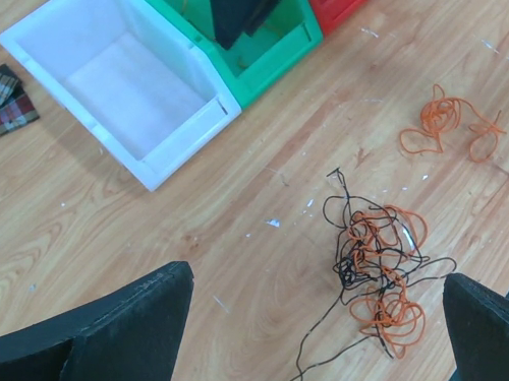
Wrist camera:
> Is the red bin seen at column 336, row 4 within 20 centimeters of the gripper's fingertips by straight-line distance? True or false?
false
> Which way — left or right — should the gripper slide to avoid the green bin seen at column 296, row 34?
right
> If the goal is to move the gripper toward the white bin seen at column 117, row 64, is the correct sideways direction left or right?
left
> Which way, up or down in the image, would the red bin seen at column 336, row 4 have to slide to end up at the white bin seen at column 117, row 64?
down
